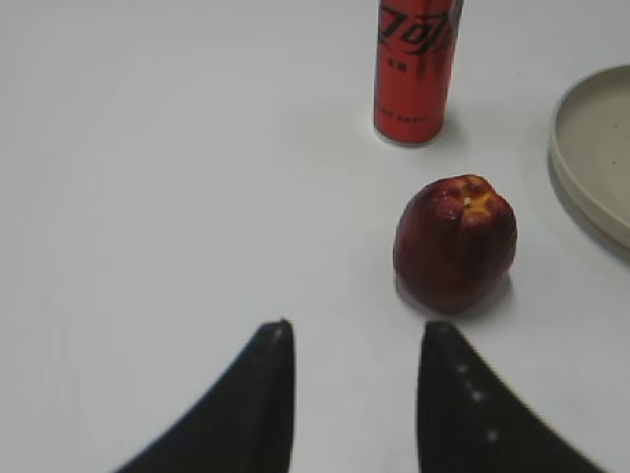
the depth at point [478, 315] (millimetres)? 386 millimetres or so.
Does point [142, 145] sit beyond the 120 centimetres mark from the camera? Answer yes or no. no
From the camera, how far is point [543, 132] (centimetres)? 49 centimetres, roughly.
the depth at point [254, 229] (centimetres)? Approximately 44 centimetres.
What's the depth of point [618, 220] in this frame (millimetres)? It's 393 millimetres away.
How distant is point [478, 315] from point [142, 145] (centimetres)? The distance is about 28 centimetres.
